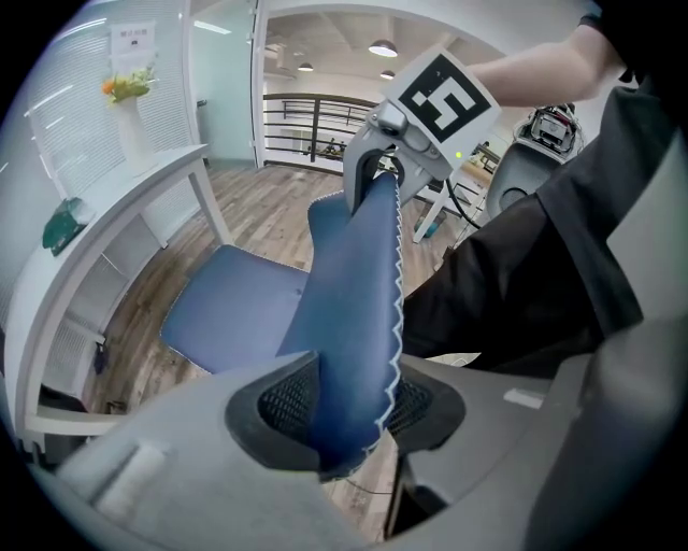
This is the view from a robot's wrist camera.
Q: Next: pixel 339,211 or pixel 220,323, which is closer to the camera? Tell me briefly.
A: Pixel 339,211, I think.
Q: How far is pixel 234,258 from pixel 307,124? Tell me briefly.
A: Straight line: 224.9 cm.
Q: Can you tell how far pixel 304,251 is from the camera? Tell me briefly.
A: It's 114.1 cm away.
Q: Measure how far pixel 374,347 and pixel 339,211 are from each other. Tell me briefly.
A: About 18.3 cm apart.
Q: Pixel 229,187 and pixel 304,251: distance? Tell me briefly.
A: I'd say 142.7 cm.
